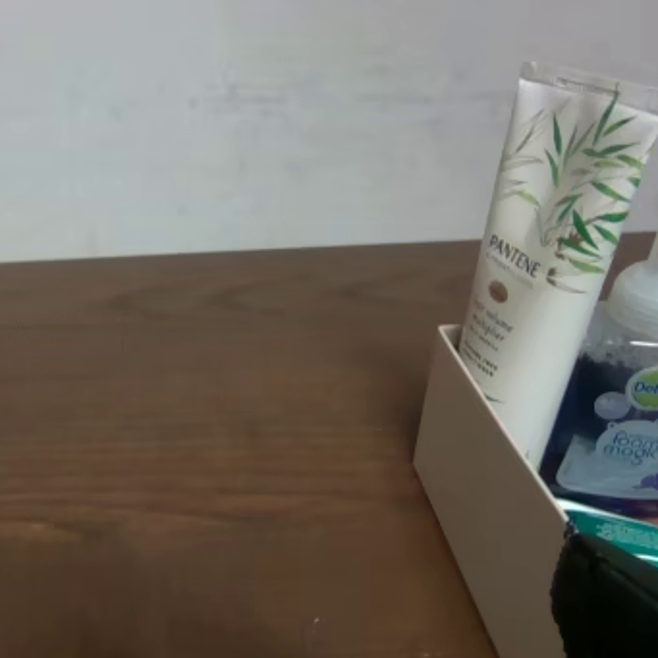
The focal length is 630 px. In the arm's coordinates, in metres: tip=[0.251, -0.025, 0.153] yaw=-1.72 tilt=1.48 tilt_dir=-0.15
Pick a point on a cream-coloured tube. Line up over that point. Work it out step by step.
Cream-coloured tube: pixel (583, 124)
Where the gripper would land: below the picture
Gap right in the picture ≈ 0.120 m
Gap up in the picture ≈ 0.166 m
Picture right, in the arm's axes = (cos(yaw), sin(yaw)) = (cos(-1.72), sin(-1.72)) = (-0.149, -0.989)
Picture up, in the arm's axes = (-sin(yaw), cos(yaw)) = (0.989, -0.149)
Move = gap right * picture right + gap up * picture up = 0.120 * (-0.149, -0.989) + 0.166 * (0.989, -0.149) = (0.146, -0.143) m
New position = tip + move = (0.251, -0.025) + (0.146, -0.143) = (0.397, -0.168) m
Distance to move = sqrt(0.146^2 + (-0.143)^2) = 0.204 m
Lined up already (within 0.02 m)? 0.204 >= 0.02, so no
